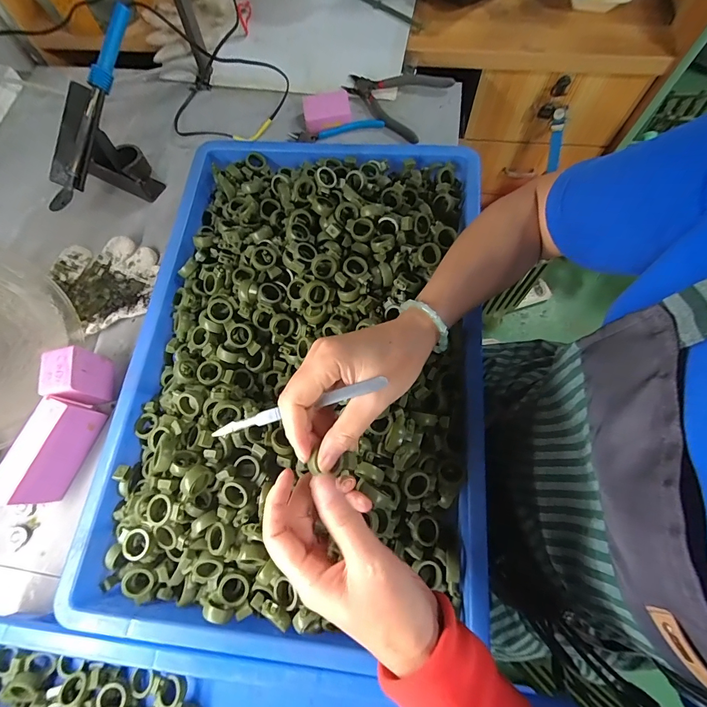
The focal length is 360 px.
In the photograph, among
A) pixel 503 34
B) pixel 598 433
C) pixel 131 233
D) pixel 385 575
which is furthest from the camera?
pixel 503 34

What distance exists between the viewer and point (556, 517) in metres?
0.347

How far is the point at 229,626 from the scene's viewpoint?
0.312m

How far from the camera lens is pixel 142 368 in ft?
1.307

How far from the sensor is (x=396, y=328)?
0.281 metres

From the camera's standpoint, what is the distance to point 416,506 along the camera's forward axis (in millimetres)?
333

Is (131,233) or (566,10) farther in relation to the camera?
(566,10)

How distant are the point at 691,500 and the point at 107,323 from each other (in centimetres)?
59.5

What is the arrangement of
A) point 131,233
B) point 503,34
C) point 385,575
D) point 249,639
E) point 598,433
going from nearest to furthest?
point 385,575 < point 598,433 < point 249,639 < point 131,233 < point 503,34

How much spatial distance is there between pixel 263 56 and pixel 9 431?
0.747 meters

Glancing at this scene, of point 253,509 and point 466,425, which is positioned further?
point 466,425

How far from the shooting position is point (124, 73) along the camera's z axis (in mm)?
680

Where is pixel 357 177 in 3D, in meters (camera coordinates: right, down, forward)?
(0.005, -0.217, 0.450)

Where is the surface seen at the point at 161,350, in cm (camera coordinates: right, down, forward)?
(-21.9, -0.4, 41.7)

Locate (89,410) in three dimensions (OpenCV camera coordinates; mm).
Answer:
(-312, 68, 431)

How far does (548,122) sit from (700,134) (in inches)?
23.91

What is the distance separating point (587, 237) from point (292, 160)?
0.378m

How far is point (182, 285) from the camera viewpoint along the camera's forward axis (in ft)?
1.447

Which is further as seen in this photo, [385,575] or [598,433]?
[598,433]

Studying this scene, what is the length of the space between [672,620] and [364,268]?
0.353 m

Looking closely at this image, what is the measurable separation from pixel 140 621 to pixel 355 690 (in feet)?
0.626

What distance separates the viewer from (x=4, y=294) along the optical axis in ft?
1.405

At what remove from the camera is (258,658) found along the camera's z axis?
0.985ft
